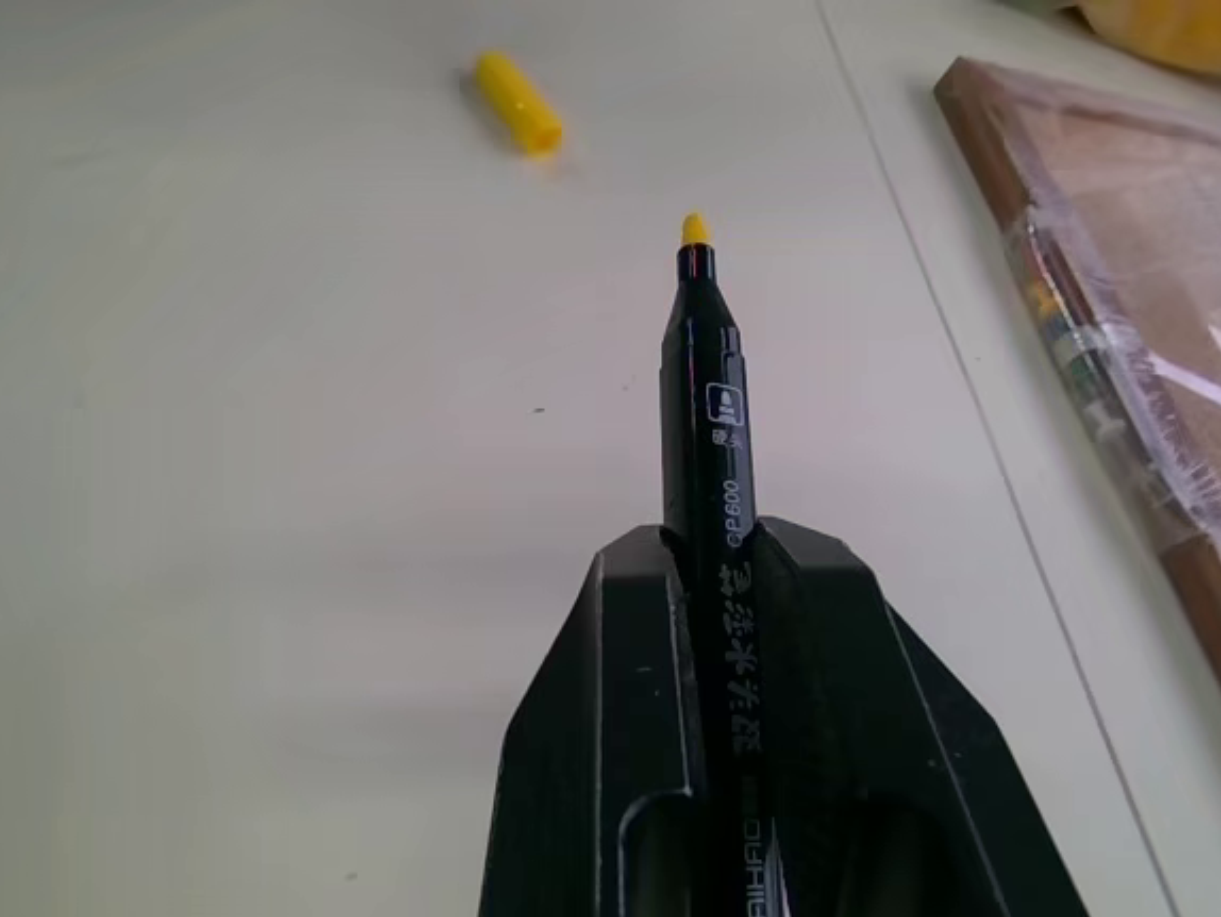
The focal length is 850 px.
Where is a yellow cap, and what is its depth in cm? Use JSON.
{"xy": [537, 128], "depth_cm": 23.9}
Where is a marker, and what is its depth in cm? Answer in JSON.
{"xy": [707, 430], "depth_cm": 9.7}
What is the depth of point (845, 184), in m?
0.295
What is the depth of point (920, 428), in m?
0.251
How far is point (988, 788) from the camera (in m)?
0.060
